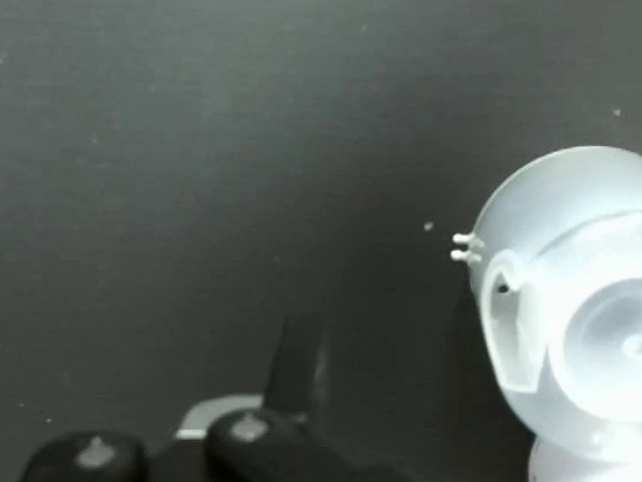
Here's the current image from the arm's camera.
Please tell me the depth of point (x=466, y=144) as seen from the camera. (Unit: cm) Estimated at 21 centimetres.
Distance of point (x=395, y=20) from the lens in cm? 20 centimetres or so.
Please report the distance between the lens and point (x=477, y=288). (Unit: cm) 22 centimetres from the camera.
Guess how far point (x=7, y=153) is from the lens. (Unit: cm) 22 centimetres, roughly.
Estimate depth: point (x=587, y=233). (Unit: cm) Around 17 centimetres.
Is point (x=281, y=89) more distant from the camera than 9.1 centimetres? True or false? True.
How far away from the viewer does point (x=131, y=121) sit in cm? It's roughly 22 centimetres from the lens.
